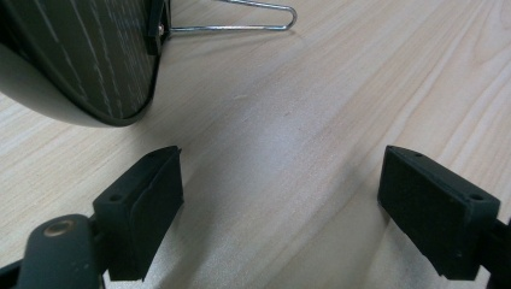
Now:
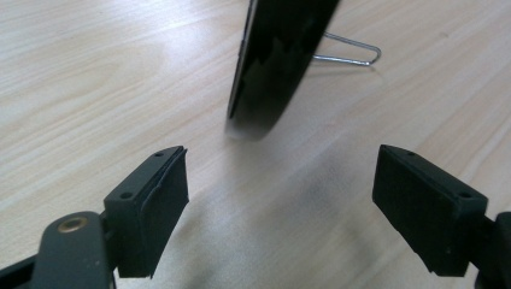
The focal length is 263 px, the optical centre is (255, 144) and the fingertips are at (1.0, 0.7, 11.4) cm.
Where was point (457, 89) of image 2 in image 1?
[384, 41]
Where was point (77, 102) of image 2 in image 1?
out of view
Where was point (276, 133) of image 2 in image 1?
[182, 116]
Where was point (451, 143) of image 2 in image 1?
[378, 99]
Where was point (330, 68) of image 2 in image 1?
[245, 37]
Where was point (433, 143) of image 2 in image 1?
[358, 102]
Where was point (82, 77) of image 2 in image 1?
out of view
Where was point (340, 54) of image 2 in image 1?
[256, 21]
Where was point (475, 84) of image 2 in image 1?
[403, 34]
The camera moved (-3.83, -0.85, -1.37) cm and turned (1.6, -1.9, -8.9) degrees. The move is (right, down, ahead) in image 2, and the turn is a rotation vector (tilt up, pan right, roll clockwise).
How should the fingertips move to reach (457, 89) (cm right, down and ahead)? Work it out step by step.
In image 1: (384, 41)
Lens distortion: small
Corrected for the turn = (384, 41) rotated by (-1.6, 1.9, 8.9) degrees = (408, 70)
Disparity in x = 408 - 457 = -49 px
Pixels from centre = 408 - 255 = 153 px
Depth = (focal length · move right - pixels from centre · move ahead) / disparity = (263 · (-3.83) - 153 · (-1.37)) / (-49) = (-1007.29 - (-209.61)) / (-49) = -797.68 / (-49) = 16.3 cm
Right of the camera ≈ 12.7 cm
Down from the camera ≈ -3.5 cm
From the fingertips = (right, down, depth) - fingertips = (12.7, -3.5, 16.3) - (1.0, 0.7, 11.4) = (11.7, -4.2, 4.9) cm
Between the fingers? no
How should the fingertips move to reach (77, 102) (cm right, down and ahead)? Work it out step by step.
In image 1: out of view, so can't triangulate
Depth ≈ 13.9 cm
Right of the camera = (x - centre x) · depth / focal length = (77 - 255) · 13.9 / 263 = -9.4 cm
Down from the camera = (y - centre y) · depth / focal length = (102 - 144) · 13.9 / 263 = -2.2 cm
From the fingertips = (right, down, depth) - fingertips = (-9.4, -2.2, 13.9) - (1.0, 0.7, 11.4) = (-10.4, -2.9, 2.5) cm
Between the fingers? no
